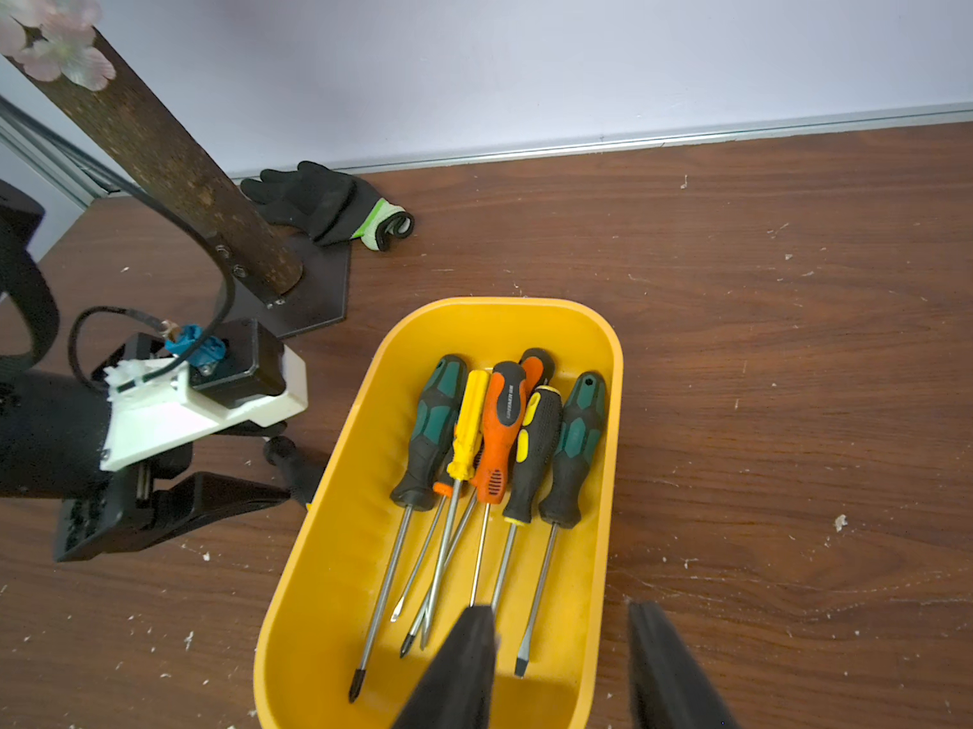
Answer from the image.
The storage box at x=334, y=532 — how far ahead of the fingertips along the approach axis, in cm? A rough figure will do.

13 centimetres.

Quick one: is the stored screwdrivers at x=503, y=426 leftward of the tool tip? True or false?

True.

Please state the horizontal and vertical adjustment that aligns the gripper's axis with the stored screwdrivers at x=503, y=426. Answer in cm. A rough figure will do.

3 centimetres to the left / 6 centimetres down.

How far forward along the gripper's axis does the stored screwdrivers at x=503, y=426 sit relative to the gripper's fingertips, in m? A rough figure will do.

0.17 metres.

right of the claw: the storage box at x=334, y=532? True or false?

False.

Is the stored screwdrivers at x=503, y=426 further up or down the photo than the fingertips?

Up.

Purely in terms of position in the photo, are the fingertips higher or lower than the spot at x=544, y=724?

Higher.

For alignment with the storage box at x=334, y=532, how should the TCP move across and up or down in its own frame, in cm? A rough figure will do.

12 centimetres to the left / 10 centimetres down.

